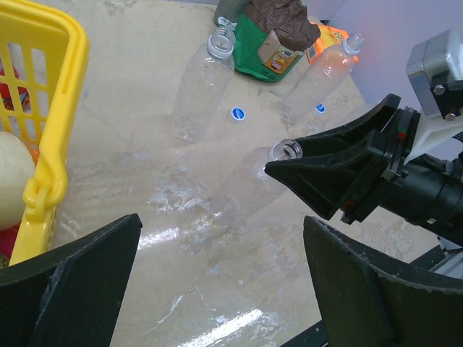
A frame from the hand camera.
The yellow plastic lattice basket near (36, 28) and the bottle near (207, 74), which one is more close to the robot fingers?

the yellow plastic lattice basket

